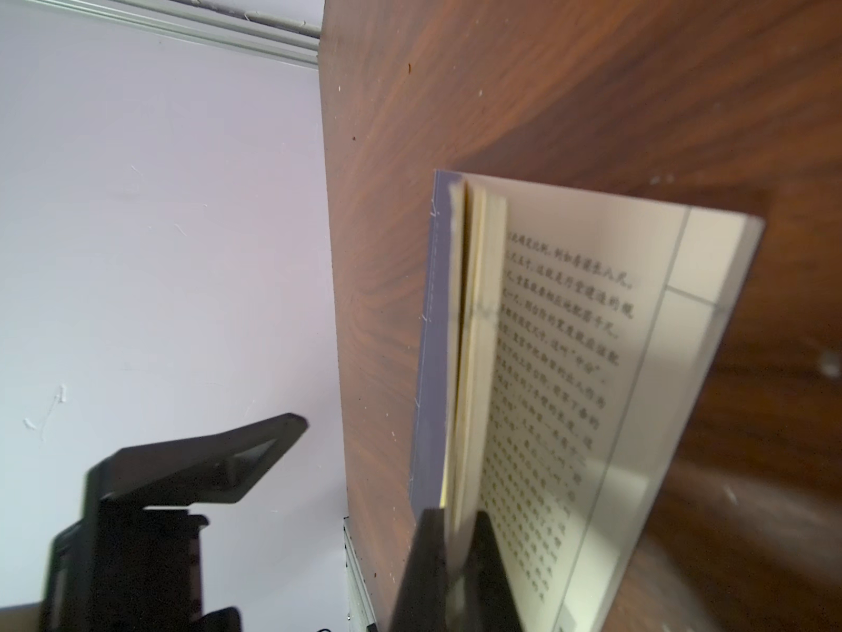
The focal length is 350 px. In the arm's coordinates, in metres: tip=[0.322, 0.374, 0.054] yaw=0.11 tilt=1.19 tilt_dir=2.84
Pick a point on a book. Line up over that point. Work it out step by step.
Book: pixel (582, 288)
Spot straight below the gripper: (555, 493)
Error right in the image ≈ 0.009 m
Error up in the image ≈ 0.058 m
Image right, in the arm's axes = (cos(yaw), sin(yaw)) = (cos(0.11), sin(0.11)) = (0.994, 0.110)
Image up, in the arm's axes = (-sin(yaw), cos(yaw)) = (-0.110, 0.994)
Move = error right · image right + error up · image up = 0.009 · (0.994, 0.110) + 0.058 · (-0.110, 0.994) = (0.003, 0.059) m
Goal = tip + move = (0.322, 0.374) + (0.003, 0.059) = (0.325, 0.433) m
Length of the move = √(0.003² + 0.059²) = 0.059 m
Lined up before moving (within 0.02 m)? 0.059 ≥ 0.02, so no
